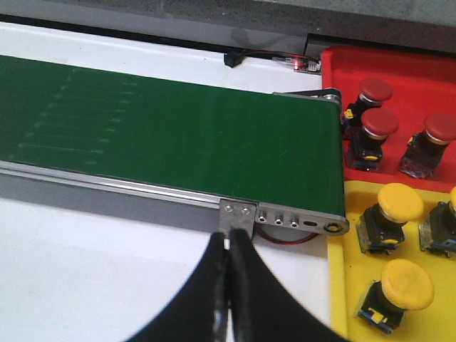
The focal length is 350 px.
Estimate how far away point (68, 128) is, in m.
0.356
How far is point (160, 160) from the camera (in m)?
0.334
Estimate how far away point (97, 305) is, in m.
0.315
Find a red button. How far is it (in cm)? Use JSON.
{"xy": [377, 89], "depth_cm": 40.1}
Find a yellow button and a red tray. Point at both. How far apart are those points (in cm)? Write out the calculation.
Yellow button: at (407, 286), depth ≈ 25.7 cm
Red tray: at (422, 80), depth ≈ 53.1 cm
Gap across the image ≈ 26.8 cm
Depth gap = 53.1 - 25.7 = 27.4 cm
Distance = √(gap across the image² + depth gap²) = √(26.8² + 27.4²) = 38.3 cm
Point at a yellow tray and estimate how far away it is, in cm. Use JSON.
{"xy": [353, 268], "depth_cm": 34.1}
